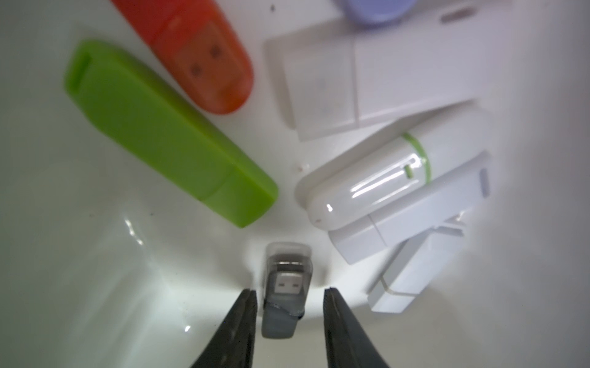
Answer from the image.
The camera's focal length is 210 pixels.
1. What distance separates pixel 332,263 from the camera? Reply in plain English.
9.9 centimetres.
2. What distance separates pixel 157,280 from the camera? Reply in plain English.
9.9 centimetres.
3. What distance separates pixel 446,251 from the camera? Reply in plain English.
9.2 centimetres.
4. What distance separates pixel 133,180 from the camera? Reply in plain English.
6.9 centimetres.
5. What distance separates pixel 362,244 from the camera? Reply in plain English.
8.3 centimetres.
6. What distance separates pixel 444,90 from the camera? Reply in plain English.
5.5 centimetres.
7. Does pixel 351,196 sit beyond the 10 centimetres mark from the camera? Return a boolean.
false
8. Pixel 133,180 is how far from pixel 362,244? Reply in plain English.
Just about 8.5 centimetres.
